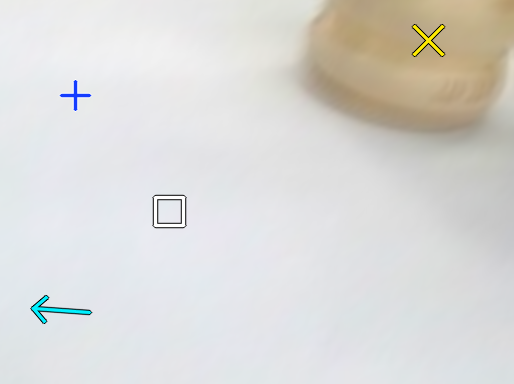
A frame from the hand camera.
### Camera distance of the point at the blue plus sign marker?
33.3 cm.

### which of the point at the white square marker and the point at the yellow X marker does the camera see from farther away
The point at the yellow X marker.

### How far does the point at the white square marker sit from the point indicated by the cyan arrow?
7.3 cm.

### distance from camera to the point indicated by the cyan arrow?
20.7 cm.

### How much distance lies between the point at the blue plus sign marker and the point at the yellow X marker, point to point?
16.3 cm.

